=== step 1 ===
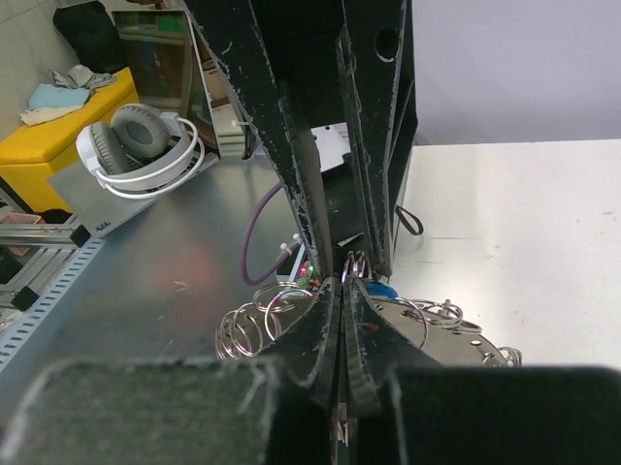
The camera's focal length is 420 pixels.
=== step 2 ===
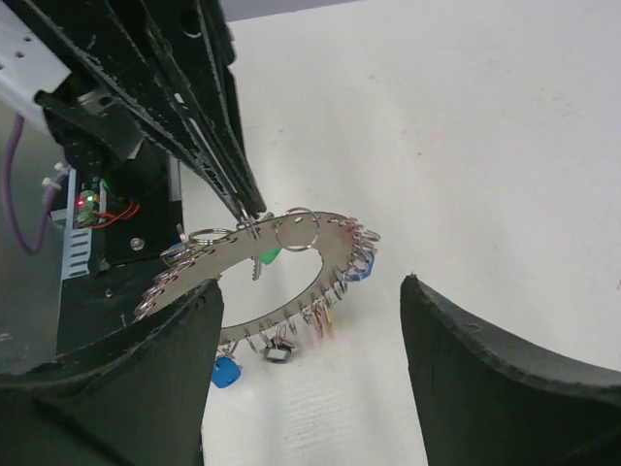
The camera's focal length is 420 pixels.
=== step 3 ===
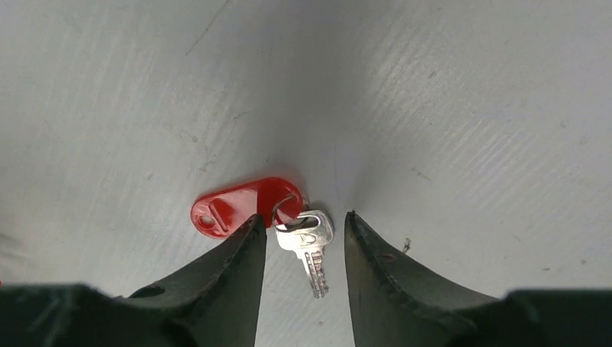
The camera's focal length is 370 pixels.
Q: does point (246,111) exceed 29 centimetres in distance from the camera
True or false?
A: false
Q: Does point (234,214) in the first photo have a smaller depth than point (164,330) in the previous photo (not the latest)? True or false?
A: false
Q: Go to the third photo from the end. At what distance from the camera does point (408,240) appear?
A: 52.9 centimetres
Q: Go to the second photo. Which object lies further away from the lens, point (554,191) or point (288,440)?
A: point (554,191)
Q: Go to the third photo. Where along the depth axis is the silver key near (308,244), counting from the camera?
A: 15.8 centimetres
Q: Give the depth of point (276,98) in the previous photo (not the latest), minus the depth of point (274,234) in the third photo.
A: 36.5 centimetres
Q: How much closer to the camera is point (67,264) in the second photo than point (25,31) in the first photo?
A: 195.1 centimetres
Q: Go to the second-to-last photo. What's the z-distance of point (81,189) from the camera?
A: 48.0 centimetres
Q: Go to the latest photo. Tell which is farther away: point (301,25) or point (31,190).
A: point (31,190)
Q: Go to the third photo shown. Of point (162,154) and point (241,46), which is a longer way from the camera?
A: point (162,154)
